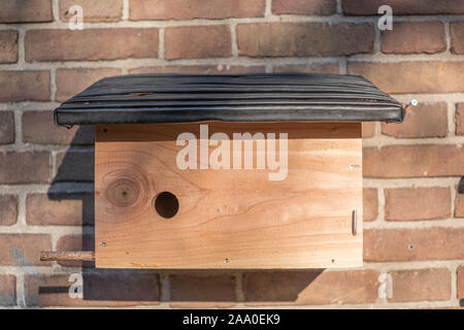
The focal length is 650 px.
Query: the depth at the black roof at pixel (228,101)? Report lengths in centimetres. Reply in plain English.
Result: Looks like 82.6 centimetres.
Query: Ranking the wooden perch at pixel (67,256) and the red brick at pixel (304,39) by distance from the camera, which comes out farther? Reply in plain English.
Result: The red brick is the more distant one.
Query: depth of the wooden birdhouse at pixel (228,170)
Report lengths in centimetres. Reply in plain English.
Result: About 85.1 centimetres from the camera.
